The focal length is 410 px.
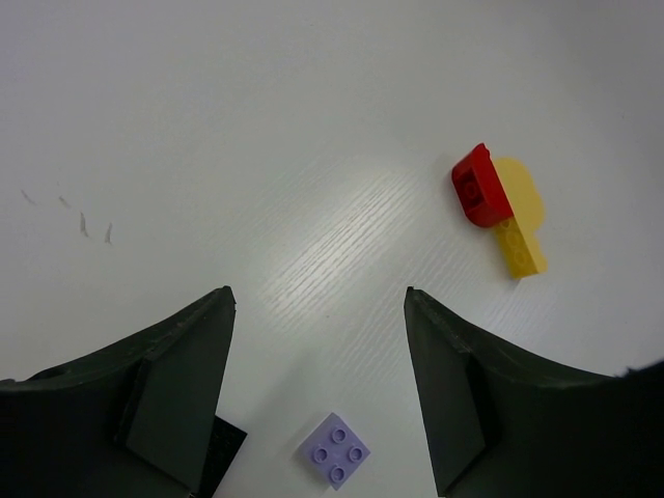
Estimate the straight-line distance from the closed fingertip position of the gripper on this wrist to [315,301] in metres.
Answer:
0.145

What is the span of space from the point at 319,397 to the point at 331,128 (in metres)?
0.206

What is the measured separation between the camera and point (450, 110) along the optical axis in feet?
1.177

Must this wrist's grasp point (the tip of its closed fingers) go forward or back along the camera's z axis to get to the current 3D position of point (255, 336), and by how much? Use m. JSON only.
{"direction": "forward", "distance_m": 0.129}

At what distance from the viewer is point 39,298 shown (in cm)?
25.4

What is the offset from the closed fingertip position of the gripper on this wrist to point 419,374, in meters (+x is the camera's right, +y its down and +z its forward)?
(0.033, 0.020, -0.024)

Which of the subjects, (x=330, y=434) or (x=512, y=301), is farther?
(x=512, y=301)

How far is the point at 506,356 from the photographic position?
83 mm

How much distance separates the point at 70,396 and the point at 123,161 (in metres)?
0.266

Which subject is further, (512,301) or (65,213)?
(512,301)

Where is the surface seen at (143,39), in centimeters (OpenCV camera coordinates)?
(-14.8, -16.2, 31.1)

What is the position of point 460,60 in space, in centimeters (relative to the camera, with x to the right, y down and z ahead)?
(11.5, -17.5, 37.5)

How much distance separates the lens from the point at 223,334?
0.456ft

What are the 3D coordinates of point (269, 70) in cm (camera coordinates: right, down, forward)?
(-5.4, -14.6, 32.8)

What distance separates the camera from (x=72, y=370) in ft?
0.251

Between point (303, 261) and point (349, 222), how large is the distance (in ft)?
0.156

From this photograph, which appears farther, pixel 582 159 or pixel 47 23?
pixel 582 159

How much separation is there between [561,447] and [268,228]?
260 millimetres

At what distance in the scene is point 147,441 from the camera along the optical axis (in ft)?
0.275

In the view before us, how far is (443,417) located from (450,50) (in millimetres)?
365

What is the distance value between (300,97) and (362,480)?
0.947ft

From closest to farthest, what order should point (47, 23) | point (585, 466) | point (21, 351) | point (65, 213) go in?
point (585, 466) → point (21, 351) → point (65, 213) → point (47, 23)

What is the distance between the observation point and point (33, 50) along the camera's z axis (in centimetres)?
29.0

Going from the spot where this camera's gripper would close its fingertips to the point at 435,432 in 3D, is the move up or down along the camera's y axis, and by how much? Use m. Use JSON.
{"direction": "down", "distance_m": 0.031}

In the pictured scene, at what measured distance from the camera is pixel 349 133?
13.02 inches

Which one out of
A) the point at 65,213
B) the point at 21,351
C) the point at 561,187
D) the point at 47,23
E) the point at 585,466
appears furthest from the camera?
the point at 561,187

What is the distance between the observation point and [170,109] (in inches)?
11.90
